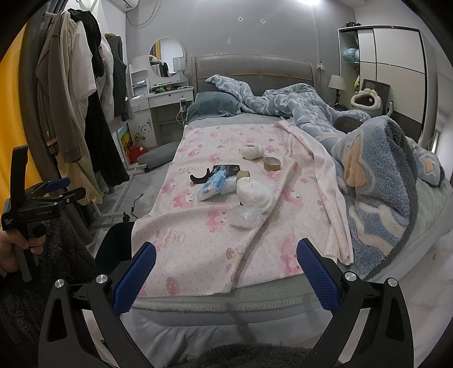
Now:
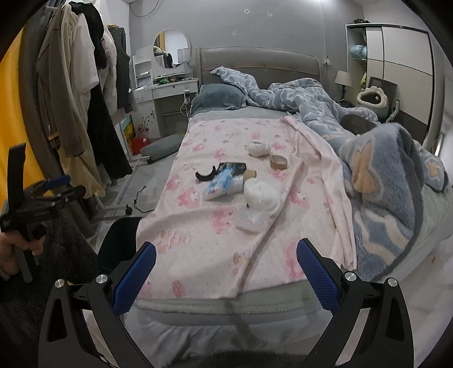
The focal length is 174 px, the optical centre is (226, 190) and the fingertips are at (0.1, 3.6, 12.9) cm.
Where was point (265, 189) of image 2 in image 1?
[258, 187]
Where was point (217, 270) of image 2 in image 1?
[210, 267]
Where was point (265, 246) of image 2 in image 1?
[259, 242]
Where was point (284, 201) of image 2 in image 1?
[277, 199]
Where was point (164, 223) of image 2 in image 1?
[159, 223]
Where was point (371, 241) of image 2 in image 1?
[367, 233]
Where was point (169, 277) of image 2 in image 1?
[163, 275]
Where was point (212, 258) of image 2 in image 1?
[206, 255]
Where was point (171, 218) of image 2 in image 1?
[166, 218]
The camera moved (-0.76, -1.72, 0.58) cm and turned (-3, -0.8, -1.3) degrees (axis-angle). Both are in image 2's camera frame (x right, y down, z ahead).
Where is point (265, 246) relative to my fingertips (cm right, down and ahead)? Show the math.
In image 1: (259, 242)
Lens distortion: small
Without the rotation = (259, 242) rotated by (3, 0.8, 1.3) degrees = (260, 233)
Shift in y = 233 - 246 = -13 px
Pixels from centre = 233 - 190 = 43 px
Depth = (focal length * move down - pixels from centre * move ahead) / shift = (174 * (-1.72) - 43 * 0.58) / (-13) = (-299.28 - 24.94) / (-13) = -324.22 / (-13) = 24.9 cm
Right of the camera ≈ 6.0 cm
Down from the camera ≈ 8.4 cm
Offset = (right, down, depth) - fingertips = (6.0, 8.4, 24.9) - (0.1, 3.6, 12.9) = (5.9, 4.8, 12.0) cm
Between the fingers? no
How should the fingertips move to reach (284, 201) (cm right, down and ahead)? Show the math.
In image 1: (277, 199)
Lens distortion: small
Without the rotation = (277, 199) rotated by (3, 0.8, 1.3) degrees = (279, 191)
Shift in y = 191 - 201 = -10 px
Pixels from centre = 191 - 190 = 1 px
Depth = (focal length * move down - pixels from centre * move ahead) / shift = (174 * (-1.72) - 1 * 0.58) / (-10) = (-299.28 - 0.58) / (-10) = -299.86 / (-10) = 30.0 cm
Right of the camera ≈ 10.4 cm
Down from the camera ≈ 2.0 cm
Offset = (right, down, depth) - fingertips = (10.4, 2.0, 30.0) - (0.1, 3.6, 12.9) = (10.3, -1.6, 17.1) cm
Between the fingers? no
